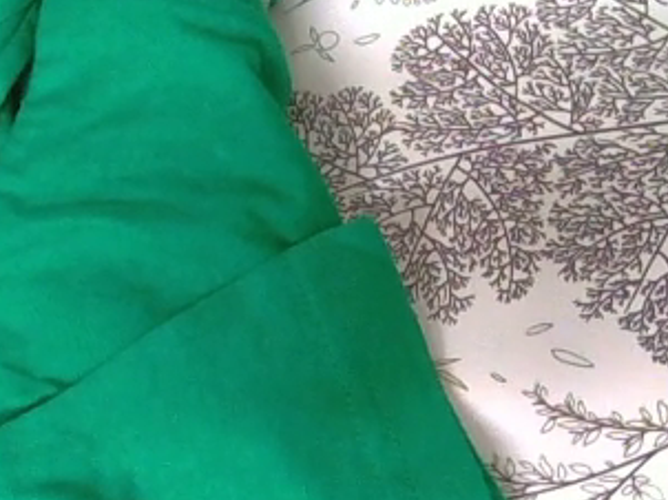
> Between the spot at pixel [463, 487] and the spot at pixel [596, 63], which is at greater depth?
The spot at pixel [596, 63]
> Between the spot at pixel [262, 478] and the spot at pixel [43, 138], which is at greater depth?
The spot at pixel [43, 138]
> Range to the spot at pixel [113, 259]?
~21.6 cm
> At what distance from the camera does the spot at pixel [538, 388] appear?
~20.2 cm
> Calculate the distance from the spot at pixel [262, 478] to the spot at pixel [463, 487].
~4.5 cm
> depth from camera for the spot at pixel [147, 189]
~21.7 cm
